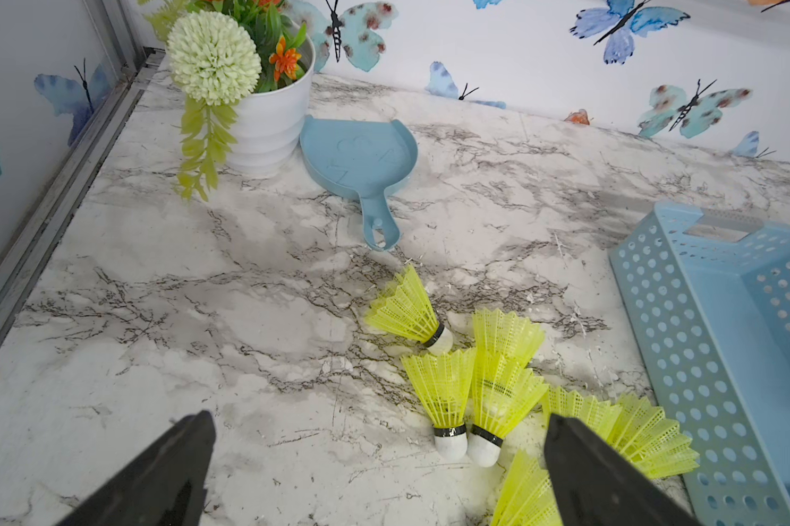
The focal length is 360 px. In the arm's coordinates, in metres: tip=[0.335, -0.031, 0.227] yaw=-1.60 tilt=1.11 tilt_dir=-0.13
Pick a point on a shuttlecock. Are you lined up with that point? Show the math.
Shuttlecock: at (438, 375)
Going straight down, the gripper lands at: (319, 478)
Gap right in the image ≈ 0.086 m
Gap up in the image ≈ 0.064 m
Image right, in the arm's axes = (cos(yaw), sin(yaw)) = (cos(-1.60), sin(-1.60)) = (-0.029, -1.000)
Image up, in the arm's axes = (-sin(yaw), cos(yaw)) = (1.000, -0.029)
Move = gap right · image right + gap up · image up = 0.086 · (-0.029, -1.000) + 0.064 · (1.000, -0.029) = (0.062, -0.088) m
New position = tip + move = (0.335, -0.031) + (0.062, -0.088) = (0.397, -0.119) m
Distance to move = √(0.062² + (-0.088)²) = 0.108 m
Lined up (within 0.02 m)? 0.108 ≥ 0.02, so no
